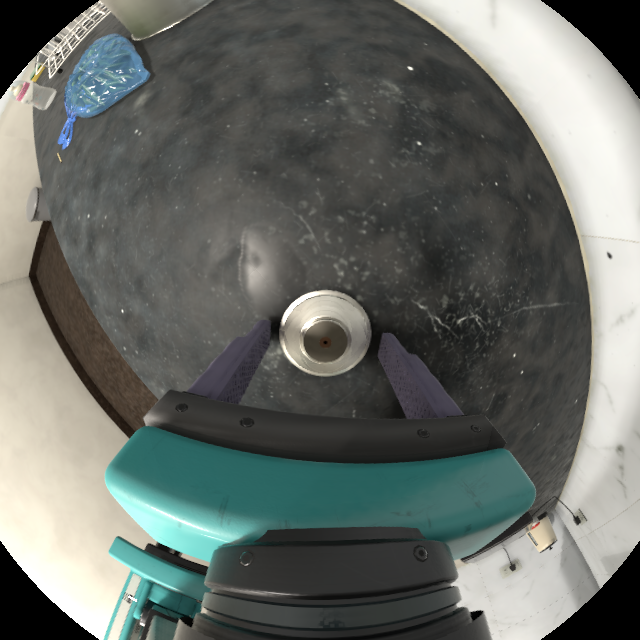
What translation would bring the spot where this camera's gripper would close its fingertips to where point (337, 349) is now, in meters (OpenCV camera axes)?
(0.010, 0.008, -0.008)

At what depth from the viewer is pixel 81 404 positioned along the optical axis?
42.92 inches

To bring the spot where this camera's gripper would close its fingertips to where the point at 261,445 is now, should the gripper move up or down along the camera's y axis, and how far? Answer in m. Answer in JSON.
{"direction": "down", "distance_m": 0.018}

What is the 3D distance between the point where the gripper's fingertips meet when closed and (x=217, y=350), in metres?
0.114

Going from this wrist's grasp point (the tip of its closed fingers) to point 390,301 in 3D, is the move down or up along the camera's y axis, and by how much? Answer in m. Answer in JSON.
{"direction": "up", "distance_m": 0.034}

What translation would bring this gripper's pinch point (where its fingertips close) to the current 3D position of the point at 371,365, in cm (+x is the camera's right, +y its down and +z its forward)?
(4.7, 2.8, 2.0)

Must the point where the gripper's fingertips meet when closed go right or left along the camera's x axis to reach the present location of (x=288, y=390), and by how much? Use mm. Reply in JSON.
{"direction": "left", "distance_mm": 38}

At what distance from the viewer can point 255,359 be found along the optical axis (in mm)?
159

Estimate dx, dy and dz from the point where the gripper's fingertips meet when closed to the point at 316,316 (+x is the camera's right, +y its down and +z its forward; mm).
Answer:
(-8, -20, -13)

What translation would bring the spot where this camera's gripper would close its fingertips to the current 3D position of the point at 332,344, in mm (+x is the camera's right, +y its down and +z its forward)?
(6, 4, -10)

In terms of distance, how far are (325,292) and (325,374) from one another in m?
0.080

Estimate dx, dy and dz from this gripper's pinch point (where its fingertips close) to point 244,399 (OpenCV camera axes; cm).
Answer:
(-9.0, 7.2, 3.6)

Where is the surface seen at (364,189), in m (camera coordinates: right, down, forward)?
(0.039, -0.114, 0.181)

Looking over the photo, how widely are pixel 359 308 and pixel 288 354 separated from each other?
78 mm

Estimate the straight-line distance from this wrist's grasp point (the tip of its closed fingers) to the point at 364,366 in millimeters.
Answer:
54

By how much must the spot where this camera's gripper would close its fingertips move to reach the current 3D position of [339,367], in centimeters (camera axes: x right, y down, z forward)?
(1.3, 2.7, 0.7)

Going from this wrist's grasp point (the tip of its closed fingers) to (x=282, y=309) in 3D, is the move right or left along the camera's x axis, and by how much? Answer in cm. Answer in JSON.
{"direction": "left", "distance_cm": 3.9}

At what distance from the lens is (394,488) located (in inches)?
1.83

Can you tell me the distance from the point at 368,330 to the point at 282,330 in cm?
7.8

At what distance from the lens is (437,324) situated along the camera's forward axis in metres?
0.215
